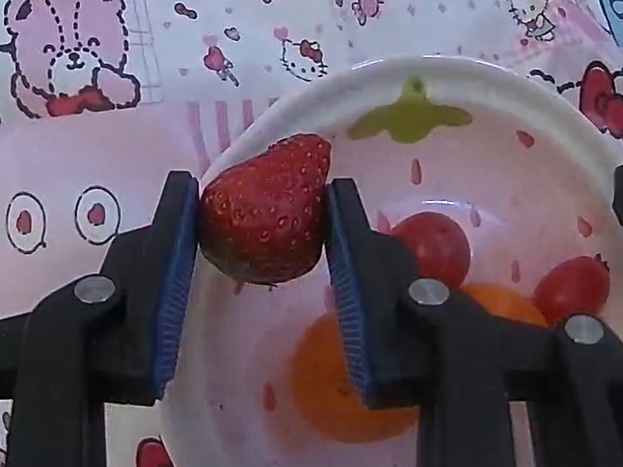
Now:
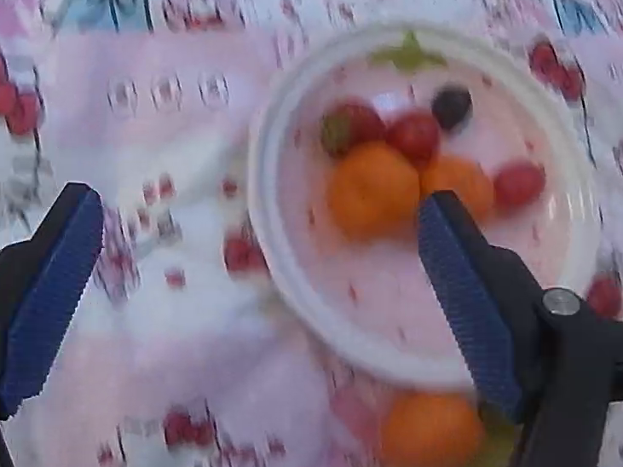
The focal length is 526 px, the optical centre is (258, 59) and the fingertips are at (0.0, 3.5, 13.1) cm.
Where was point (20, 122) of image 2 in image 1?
out of view
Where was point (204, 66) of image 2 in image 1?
[79, 170]
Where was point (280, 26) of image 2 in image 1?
[203, 87]
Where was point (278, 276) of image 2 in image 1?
out of view
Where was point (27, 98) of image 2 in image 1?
out of view
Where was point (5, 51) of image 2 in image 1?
out of view
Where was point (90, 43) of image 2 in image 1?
out of view
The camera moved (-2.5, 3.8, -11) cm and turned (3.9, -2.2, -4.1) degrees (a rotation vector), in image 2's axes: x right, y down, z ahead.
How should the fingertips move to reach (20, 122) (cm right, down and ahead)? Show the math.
In image 1: out of view, so can't triangulate
Estimated depth ~ 22.2 cm
Right of the camera ~ -10.9 cm
Down from the camera ~ 2.9 cm
Offset = (right, down, depth) - fingertips = (-10.9, 2.9, 22.2) - (0.0, 3.5, 13.1) = (-10.9, -0.6, 9.1) cm
Between the fingers? no
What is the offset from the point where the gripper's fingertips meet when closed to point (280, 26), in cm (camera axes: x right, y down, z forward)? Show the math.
In image 1: (203, 87)
Lens distortion: small
Without the rotation = (203, 87) rotated by (-3.9, 2.2, 4.1) degrees = (220, 120)
Parallax in y = 120 - 26 = 94 px
Pixels from centre = 120 - 59 = 61 px
Depth = (focal length * move down - pixels from centre * move ahead) / parallax = (526 * 3.8 - 61 * (-11)) / 94 = (1998.8 - (-671)) / 94 = 2669.8 / 94 = 28.4 cm
Right of the camera = (x - centre x) * depth / focal length = (280 - 258) * 28.4 / 526 = 1.2 cm
Down from the camera = (y - centre y) * depth / focal length = (26 - 59) * 28.4 / 526 = -1.8 cm
Offset = (right, down, depth) - fingertips = (1.2, -1.8, 28.4) - (0.0, 3.5, 13.1) = (1.2, -5.3, 15.3) cm
Between the fingers? no
